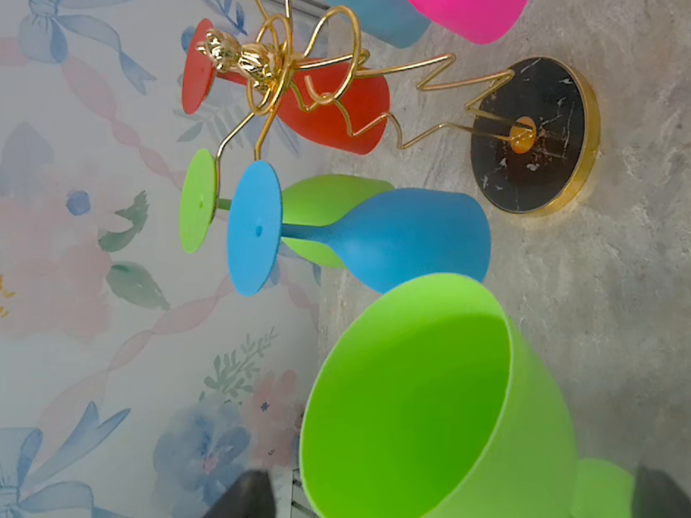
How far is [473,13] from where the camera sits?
1.208 ft

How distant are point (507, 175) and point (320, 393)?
15.37 inches

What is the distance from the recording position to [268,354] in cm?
90.3

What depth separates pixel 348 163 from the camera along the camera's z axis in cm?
84.3

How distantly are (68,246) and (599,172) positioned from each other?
0.647 metres

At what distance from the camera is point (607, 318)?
1.497 ft

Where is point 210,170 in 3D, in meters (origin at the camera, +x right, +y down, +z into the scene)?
(-0.095, -0.063, 0.420)

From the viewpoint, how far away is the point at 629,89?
43.7cm

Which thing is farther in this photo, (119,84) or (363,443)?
(119,84)

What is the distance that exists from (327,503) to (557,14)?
497 millimetres

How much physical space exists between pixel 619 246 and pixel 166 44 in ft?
2.292

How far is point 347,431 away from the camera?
0.705ft

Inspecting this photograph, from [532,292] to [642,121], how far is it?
19.1cm

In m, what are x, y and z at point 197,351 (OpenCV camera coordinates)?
(-0.201, 0.118, 0.848)

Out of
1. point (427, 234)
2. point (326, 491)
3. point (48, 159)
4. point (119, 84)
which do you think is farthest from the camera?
point (119, 84)

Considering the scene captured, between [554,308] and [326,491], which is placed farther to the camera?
[554,308]

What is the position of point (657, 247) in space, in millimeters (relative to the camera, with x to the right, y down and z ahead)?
(262, -7, 416)

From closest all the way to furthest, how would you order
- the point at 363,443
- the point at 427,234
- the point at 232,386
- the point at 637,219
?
the point at 363,443 < the point at 427,234 < the point at 637,219 < the point at 232,386

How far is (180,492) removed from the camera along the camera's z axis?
83.6 centimetres

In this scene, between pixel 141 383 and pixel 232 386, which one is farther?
pixel 232 386

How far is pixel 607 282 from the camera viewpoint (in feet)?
1.497

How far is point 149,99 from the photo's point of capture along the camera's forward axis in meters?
0.821

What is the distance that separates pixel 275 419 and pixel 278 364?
0.257 feet
